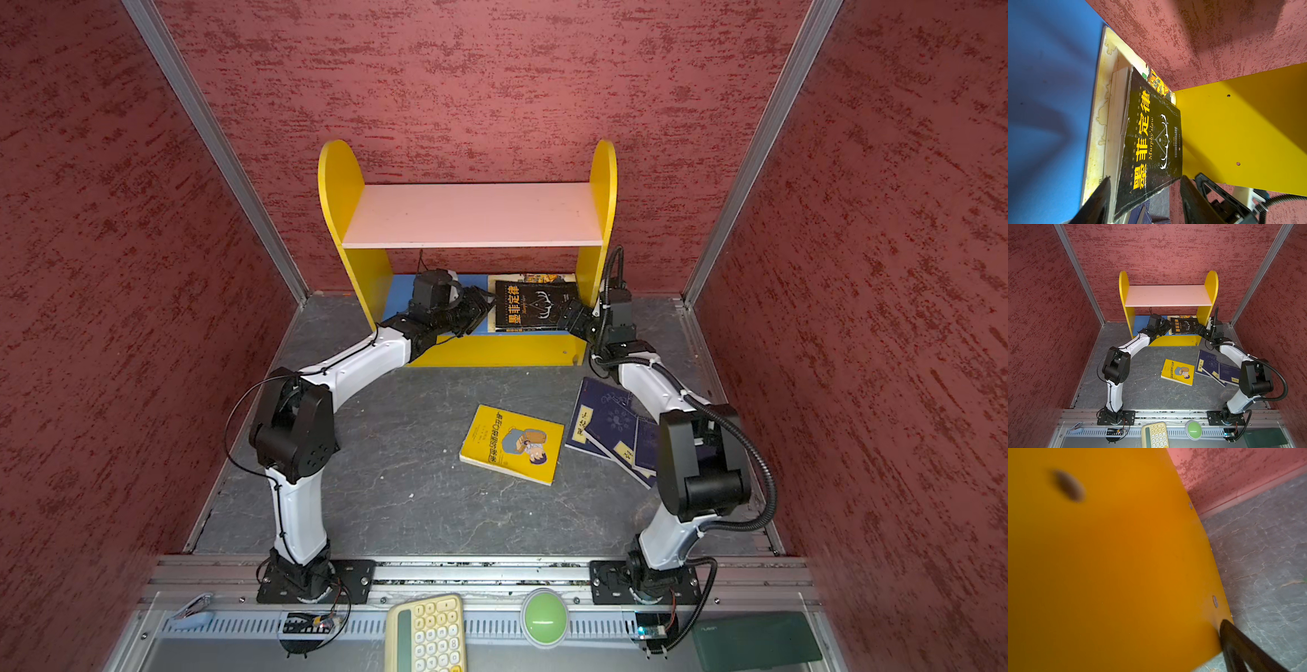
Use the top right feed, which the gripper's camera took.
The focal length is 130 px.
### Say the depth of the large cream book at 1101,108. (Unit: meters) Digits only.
0.132

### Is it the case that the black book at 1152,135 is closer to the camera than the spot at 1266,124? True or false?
true

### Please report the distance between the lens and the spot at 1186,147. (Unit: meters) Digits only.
0.302

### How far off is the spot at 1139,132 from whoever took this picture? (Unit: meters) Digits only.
0.149

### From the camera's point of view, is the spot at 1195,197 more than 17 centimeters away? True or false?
false

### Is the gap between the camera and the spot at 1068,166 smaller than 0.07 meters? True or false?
false

